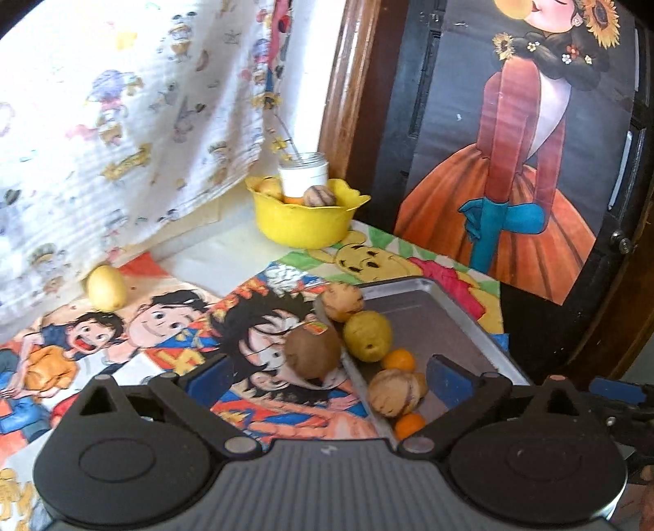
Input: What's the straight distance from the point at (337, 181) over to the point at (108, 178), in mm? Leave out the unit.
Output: 454
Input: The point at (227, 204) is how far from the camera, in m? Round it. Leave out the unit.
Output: 0.54
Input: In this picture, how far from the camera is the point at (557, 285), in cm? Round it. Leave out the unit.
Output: 73
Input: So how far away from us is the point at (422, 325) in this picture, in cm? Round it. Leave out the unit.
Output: 40
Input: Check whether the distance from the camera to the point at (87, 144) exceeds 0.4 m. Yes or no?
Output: No
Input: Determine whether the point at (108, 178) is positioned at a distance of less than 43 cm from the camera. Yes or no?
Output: Yes
